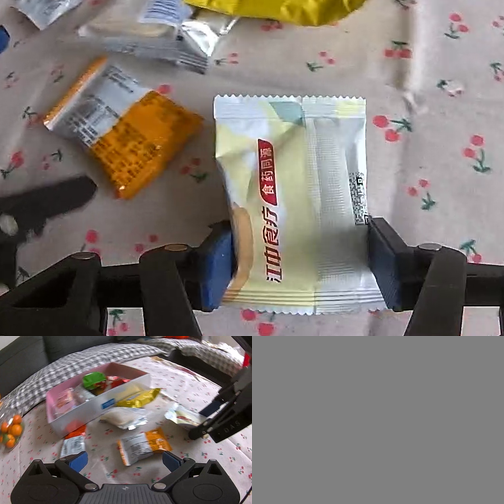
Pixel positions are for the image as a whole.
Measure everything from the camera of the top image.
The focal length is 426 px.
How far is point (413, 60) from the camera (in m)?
0.204
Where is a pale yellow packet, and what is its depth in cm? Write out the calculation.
Position in the image: (297, 188)
Edge pixels: (294, 97), (303, 314)
Apparent size = √((303 - 294)² + (314 - 97)²) = 217 px
True size ≈ 7.5 cm
Distance = focal length · true size / apparent size = 426 · 7.5 / 217 = 14.7 cm
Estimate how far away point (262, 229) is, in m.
0.131
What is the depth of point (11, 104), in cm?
20.5
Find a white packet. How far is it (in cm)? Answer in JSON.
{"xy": [150, 12], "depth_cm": 17.0}
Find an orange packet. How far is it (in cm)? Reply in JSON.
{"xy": [127, 130], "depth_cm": 17.6}
